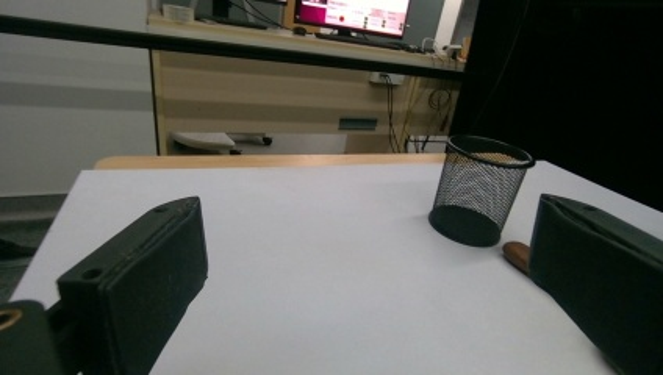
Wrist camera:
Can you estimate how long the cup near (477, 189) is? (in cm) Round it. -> close to 12 cm
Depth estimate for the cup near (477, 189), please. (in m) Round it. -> Looks like 0.34 m.
